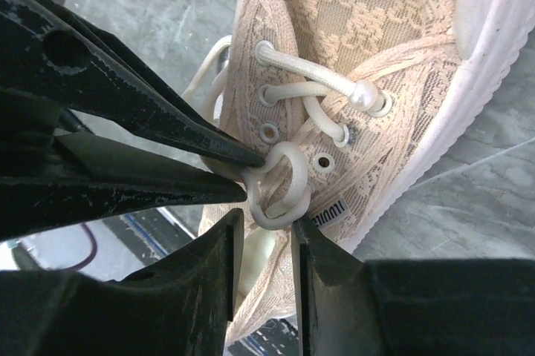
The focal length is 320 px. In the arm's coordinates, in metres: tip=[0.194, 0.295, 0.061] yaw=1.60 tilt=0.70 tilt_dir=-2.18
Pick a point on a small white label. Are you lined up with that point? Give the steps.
Small white label: at (336, 211)
Going straight down, the gripper lands at: (320, 174)
Gap right in the image ≈ 0.032 m
Gap up in the image ≈ 0.014 m (as if seen from straight overhead; perspective puts the point's pixel below the landing spot)
Image right, in the arm's axes = (cos(yaw), sin(yaw)) = (cos(1.60), sin(1.60)) = (-0.029, 1.000)
Image up, in the arm's axes = (-sin(yaw), cos(yaw)) = (-1.000, -0.029)
Move = gap right × image right + gap up × image up = 0.032 × (-0.029, 1.000) + 0.014 × (-1.000, -0.029) = (-0.015, 0.032) m
Target = tip + move = (0.194, 0.295) + (-0.015, 0.032) = (0.179, 0.327) m
Distance to move = √((-0.015)² + 0.032²) = 0.035 m
Lined up (within 0.02 m)? 0.035 ≥ 0.02, so no
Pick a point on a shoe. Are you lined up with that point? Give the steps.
Shoe: at (402, 62)
Going straight down, the gripper lands at: (320, 174)
Gap right in the image ≈ 0.049 m
Gap up in the image ≈ 0.072 m
Image right, in the arm's axes = (cos(yaw), sin(yaw)) = (cos(1.60), sin(1.60)) = (-0.029, 1.000)
Image up, in the arm's axes = (-sin(yaw), cos(yaw)) = (-1.000, -0.029)
Move = gap right × image right + gap up × image up = 0.049 × (-0.029, 1.000) + 0.072 × (-1.000, -0.029) = (-0.073, 0.047) m
Target = tip + move = (0.194, 0.295) + (-0.073, 0.047) = (0.121, 0.342) m
Distance to move = √((-0.073)² + 0.047²) = 0.087 m
Lined up (within 0.02 m)? 0.087 ≥ 0.02, so no
